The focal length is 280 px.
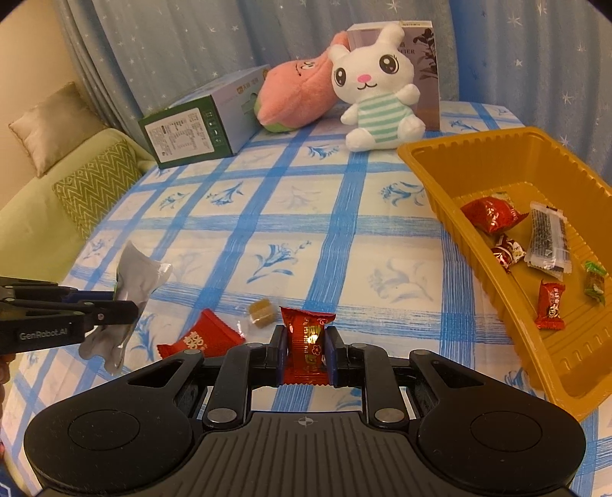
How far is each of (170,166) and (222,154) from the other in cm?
14.4

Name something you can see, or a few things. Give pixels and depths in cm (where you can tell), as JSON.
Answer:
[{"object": "light red candy", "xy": [307, 346], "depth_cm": 13.6}, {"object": "orange tray", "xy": [440, 187]}]

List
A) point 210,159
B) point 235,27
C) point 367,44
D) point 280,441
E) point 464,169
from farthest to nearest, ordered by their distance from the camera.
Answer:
1. point 235,27
2. point 210,159
3. point 367,44
4. point 464,169
5. point 280,441

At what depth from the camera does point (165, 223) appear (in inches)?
15.40

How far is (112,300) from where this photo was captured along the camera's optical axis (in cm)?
18.0

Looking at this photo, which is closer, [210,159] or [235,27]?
[210,159]

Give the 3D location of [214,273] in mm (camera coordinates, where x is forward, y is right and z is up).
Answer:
(300, -98, -10)

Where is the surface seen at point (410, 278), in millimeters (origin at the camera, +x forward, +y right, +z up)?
(240, 93, -12)

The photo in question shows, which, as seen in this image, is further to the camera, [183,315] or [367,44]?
[367,44]

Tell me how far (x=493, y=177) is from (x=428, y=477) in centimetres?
33.6

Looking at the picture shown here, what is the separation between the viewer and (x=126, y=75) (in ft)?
2.924

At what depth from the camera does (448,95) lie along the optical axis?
50.5 cm

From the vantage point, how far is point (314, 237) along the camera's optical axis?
0.981 ft

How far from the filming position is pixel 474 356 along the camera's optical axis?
0.179 m

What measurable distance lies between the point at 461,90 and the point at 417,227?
0.484m

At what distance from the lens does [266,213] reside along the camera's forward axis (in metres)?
0.344

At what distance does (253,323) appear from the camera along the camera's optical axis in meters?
0.239

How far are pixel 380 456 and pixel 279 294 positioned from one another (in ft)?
0.729
